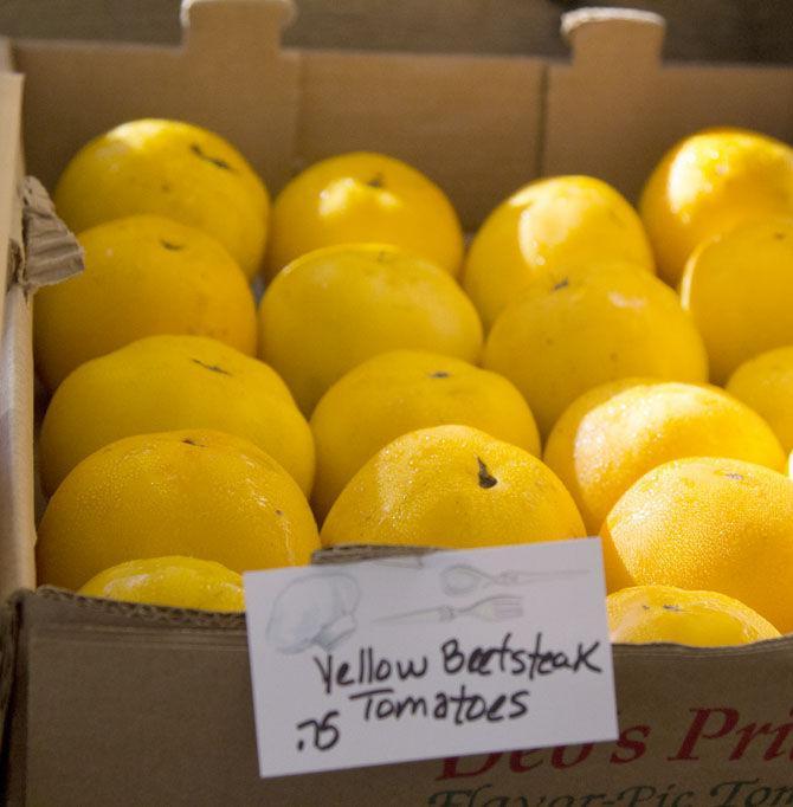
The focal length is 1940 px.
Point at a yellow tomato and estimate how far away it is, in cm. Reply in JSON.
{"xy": [175, 508], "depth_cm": 55.6}
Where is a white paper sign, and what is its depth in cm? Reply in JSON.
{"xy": [430, 656], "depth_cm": 46.6}
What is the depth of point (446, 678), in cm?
46.6
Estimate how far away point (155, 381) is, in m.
0.64
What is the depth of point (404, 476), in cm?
57.6
